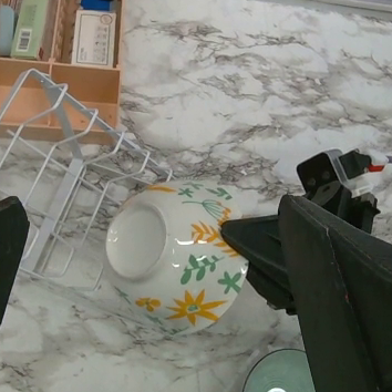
Taken left-right from the claw, the dish rack at x=53, y=173 is located 14.2 cm to the left.
Along the gripper's pointing direction, the dish rack at x=53, y=173 lies ahead of the fingertips by 25.0 cm.
